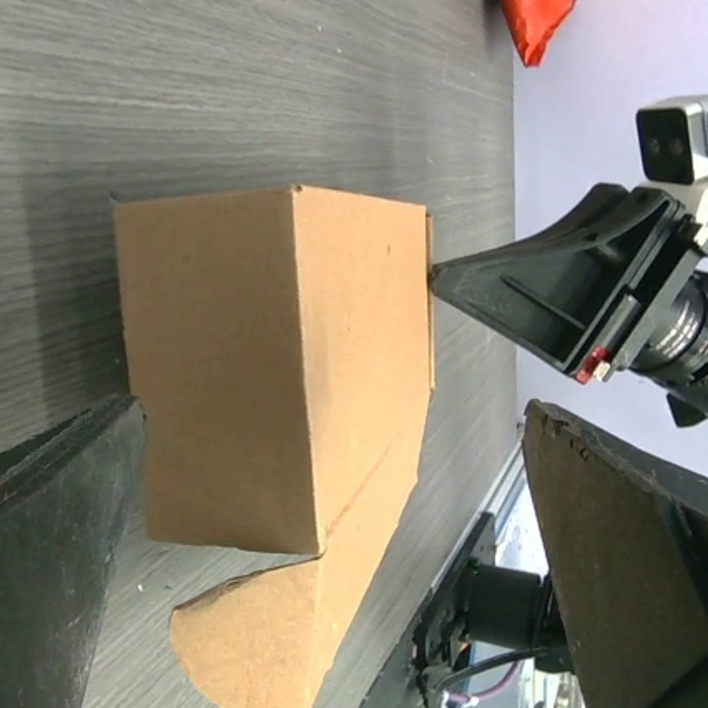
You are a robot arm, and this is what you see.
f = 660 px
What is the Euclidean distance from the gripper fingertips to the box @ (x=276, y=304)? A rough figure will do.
Around 3 cm
